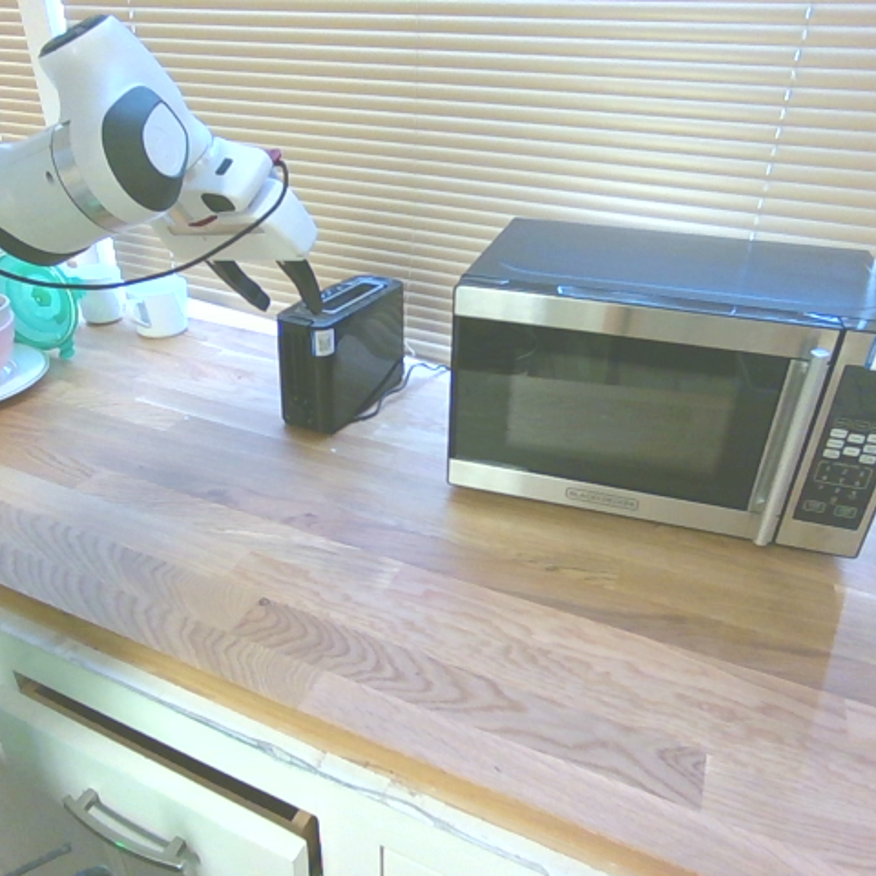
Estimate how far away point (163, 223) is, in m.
0.76
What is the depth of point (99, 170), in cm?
54.8
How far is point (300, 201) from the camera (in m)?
0.70
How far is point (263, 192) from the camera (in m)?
0.68
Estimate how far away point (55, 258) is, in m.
0.62
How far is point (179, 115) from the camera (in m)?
0.60
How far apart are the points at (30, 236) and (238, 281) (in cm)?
26.1
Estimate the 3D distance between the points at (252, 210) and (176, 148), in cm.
9.7
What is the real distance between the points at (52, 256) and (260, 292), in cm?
27.1
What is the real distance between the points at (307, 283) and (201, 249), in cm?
12.0
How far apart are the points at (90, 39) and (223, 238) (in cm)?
21.6
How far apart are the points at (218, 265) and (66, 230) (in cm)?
23.2
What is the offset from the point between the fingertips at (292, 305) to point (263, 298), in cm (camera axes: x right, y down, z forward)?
-3.7, -1.1, 1.4
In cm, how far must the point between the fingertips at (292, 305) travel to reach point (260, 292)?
4.4
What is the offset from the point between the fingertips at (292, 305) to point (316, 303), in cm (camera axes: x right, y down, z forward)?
3.3, 0.5, -3.9
